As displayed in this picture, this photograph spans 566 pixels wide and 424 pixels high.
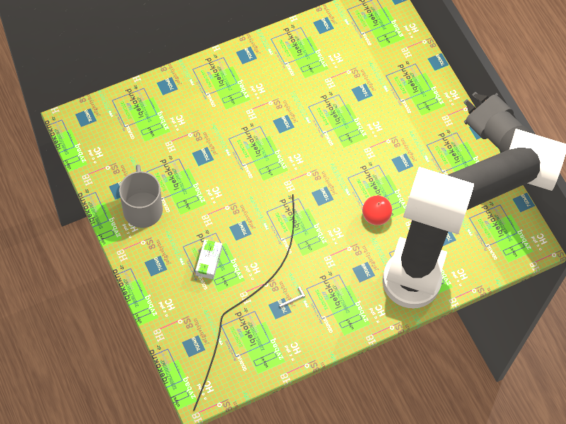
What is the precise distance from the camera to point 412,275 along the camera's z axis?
281.5cm

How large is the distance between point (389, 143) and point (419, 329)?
941 mm

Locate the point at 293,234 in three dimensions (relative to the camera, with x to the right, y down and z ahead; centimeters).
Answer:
(2.3, 5.3, 298.6)

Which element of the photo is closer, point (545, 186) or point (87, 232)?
point (545, 186)

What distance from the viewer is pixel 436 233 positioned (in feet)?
8.322

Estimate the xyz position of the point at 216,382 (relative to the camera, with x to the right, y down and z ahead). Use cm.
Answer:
(-14.5, 37.1, 283.3)

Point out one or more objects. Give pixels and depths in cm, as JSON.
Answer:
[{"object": "box", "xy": [209, 259], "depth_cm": 292.2}]

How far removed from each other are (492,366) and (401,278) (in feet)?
3.506

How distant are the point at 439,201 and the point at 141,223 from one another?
81.8 centimetres

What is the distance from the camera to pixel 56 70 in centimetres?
322.0

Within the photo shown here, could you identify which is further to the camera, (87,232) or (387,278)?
(87,232)

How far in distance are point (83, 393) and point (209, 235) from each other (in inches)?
39.08

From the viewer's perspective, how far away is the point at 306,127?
310.8cm

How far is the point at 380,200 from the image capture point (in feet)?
9.726

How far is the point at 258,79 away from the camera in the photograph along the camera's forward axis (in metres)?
3.160

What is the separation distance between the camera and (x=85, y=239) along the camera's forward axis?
3.957m

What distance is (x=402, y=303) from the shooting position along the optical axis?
9.525 feet

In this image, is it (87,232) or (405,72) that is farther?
(87,232)
